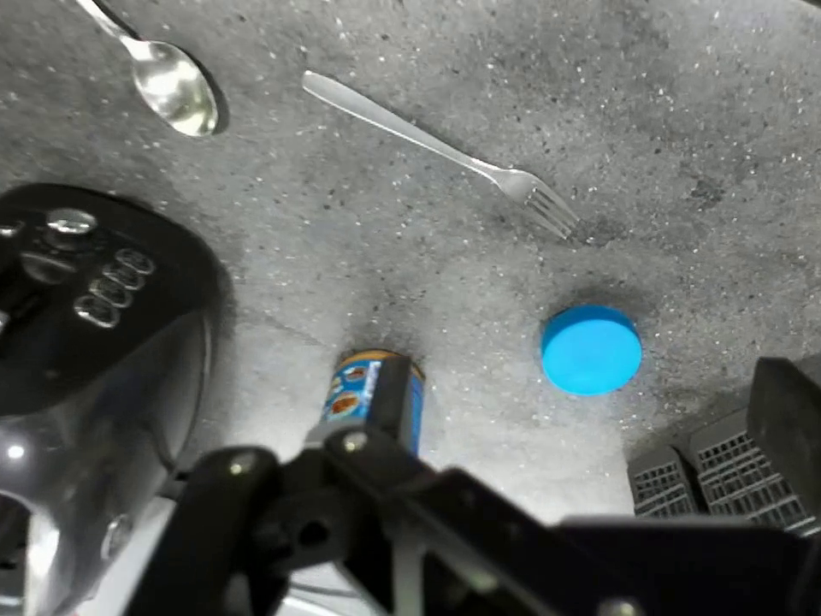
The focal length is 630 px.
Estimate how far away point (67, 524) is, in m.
0.329
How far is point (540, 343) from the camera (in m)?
0.471
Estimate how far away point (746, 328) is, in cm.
46.3
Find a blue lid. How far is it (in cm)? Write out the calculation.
Position in the image: (590, 347)
Edges: (541, 350), (641, 350)
Apparent size = 641 - 541 = 100 px
True size ≈ 7.1 cm
Distance = focal length × true size / apparent size = 630 × 7.1 / 100 = 44.7 cm
